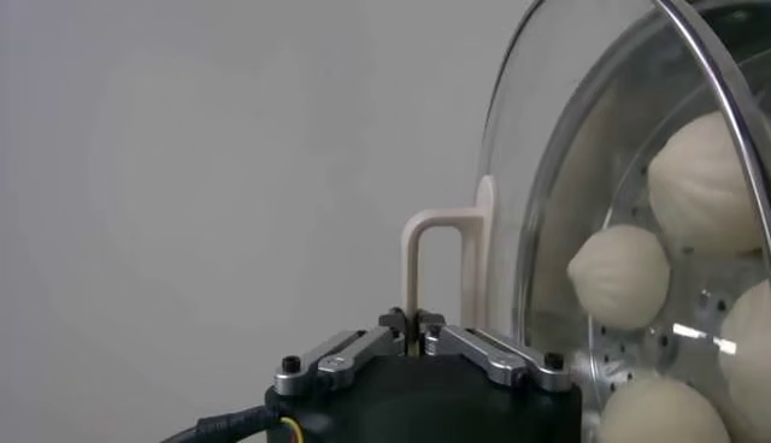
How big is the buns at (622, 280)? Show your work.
True size ≈ 7.1 cm
Opposite edges: (602, 230), (642, 326)
Size in the image = sqrt((642 - 602)^2 + (326 - 230)^2) = 104 px
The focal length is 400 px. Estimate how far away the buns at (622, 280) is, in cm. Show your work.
Distance = focal length * true size / size in the image = 400 * 7.1 / 104 = 27.3 cm
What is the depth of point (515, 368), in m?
0.15
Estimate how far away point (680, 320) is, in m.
0.26
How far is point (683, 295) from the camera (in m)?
0.26
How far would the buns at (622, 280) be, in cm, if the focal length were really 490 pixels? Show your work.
Distance = focal length * true size / size in the image = 490 * 7.1 / 104 = 33.5 cm
